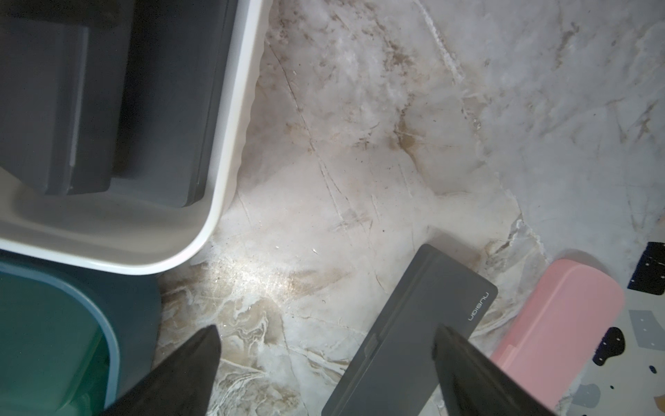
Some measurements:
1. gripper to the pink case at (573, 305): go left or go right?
right
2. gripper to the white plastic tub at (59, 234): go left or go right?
left
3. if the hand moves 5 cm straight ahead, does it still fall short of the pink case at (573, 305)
yes
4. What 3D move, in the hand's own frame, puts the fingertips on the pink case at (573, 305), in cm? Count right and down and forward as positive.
(23.0, 8.7, 9.7)
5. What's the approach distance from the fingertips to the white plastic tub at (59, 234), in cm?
5.6
